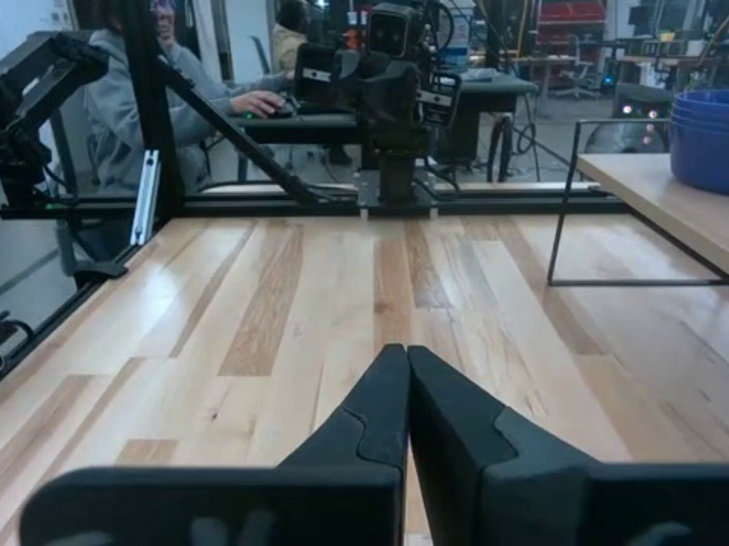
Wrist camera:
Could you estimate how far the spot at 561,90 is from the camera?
Close to 144.3 inches.

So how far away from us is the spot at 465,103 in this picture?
46.1 inches.

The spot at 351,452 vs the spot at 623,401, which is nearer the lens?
The spot at 351,452 is closest.

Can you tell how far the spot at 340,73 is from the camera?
Its depth is about 20.8 inches.

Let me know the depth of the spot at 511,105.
That's 46.8 inches.

